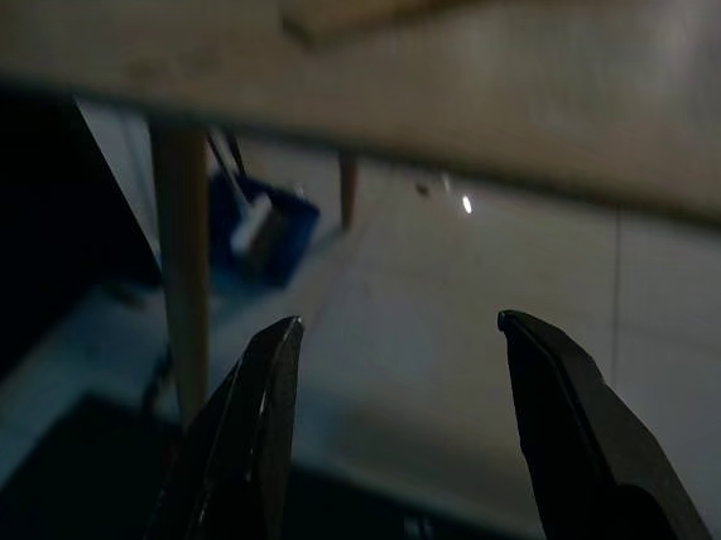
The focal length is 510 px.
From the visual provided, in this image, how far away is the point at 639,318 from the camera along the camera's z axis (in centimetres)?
98.7

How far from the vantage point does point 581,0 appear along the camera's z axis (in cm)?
28.6

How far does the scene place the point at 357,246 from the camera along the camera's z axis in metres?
1.171

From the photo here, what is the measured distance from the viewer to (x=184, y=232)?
1.580ft

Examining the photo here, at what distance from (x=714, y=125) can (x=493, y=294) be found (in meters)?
0.877

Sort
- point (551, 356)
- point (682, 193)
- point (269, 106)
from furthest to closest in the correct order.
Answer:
point (269, 106) → point (682, 193) → point (551, 356)

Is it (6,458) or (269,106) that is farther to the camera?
(6,458)

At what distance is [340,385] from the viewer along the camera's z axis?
36.85 inches

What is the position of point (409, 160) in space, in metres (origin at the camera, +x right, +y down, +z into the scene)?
(0.019, -0.041, 0.194)

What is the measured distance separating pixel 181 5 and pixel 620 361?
0.905 m

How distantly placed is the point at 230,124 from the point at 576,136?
139mm

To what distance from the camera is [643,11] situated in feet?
0.890

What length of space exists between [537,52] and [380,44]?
7.6cm

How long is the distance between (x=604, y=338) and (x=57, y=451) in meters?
0.979

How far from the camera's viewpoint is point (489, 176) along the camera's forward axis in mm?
186

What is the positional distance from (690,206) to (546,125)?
0.059 m

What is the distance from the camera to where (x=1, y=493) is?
33.07 inches

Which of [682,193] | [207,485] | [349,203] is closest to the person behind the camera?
[207,485]

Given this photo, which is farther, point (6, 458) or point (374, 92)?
point (6, 458)

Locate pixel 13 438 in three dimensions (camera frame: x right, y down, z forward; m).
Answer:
(-0.595, 0.289, 0.901)

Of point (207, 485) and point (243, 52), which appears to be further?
point (243, 52)

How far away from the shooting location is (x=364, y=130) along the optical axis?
20.3 cm

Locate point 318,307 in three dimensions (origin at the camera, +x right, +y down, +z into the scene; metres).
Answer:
(-0.084, 0.075, 1.062)
